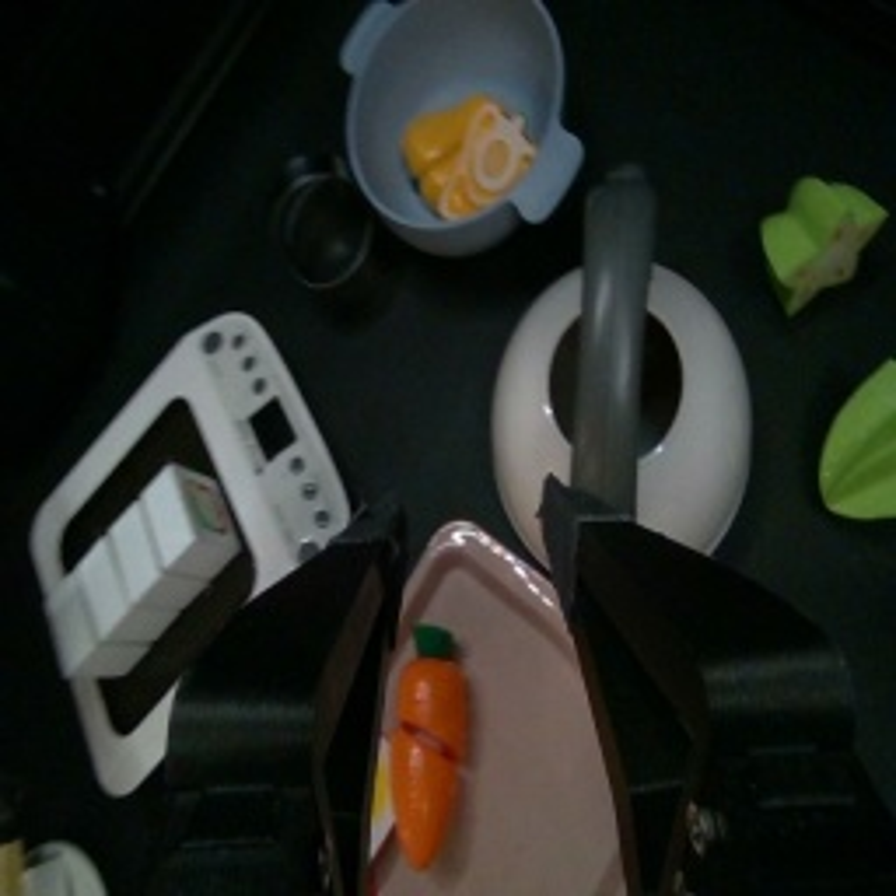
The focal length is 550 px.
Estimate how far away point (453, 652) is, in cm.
27.3
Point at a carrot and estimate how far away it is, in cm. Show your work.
Position in the image: (428, 743)
Edge pixels: (394, 744), (463, 753)
Apparent size = √((463 - 394)² + (753 - 744)²) = 70 px
Actual size ≈ 3.2 cm
Depth = focal length × actual size / apparent size = 550 × 3.2 / 70 = 25.1 cm
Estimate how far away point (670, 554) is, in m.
0.10
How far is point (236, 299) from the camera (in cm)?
36.9
